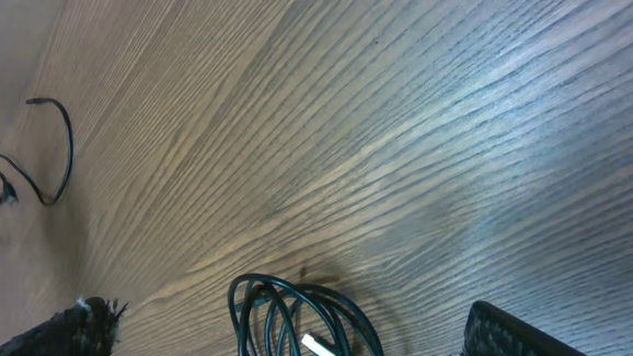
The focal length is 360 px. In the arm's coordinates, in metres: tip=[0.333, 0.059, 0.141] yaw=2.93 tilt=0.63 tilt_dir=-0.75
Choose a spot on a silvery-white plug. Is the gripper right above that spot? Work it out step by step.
Silvery-white plug: pixel (320, 348)
Spot straight below the gripper: (426, 219)
Offset right in the picture ≈ -0.069 m
Offset up in the picture ≈ -0.107 m
Picture right, in the arm's axes = (cos(yaw), sin(yaw)) = (cos(2.93), sin(2.93)) = (-0.978, 0.210)
Picture up, in the arm's axes = (-sin(yaw), cos(yaw)) = (-0.210, -0.978)
Move = offset right · picture right + offset up · picture up = -0.069 · (-0.978, 0.210) + (-0.107) · (-0.210, -0.978) = (0.090, 0.090) m
New position = tip + move = (0.333, 0.059) + (0.090, 0.090) = (0.423, 0.149) m
Distance to move = √(0.090² + 0.090²) = 0.127 m
Lined up (within 0.02 m)? 0.127 ≥ 0.02, so no
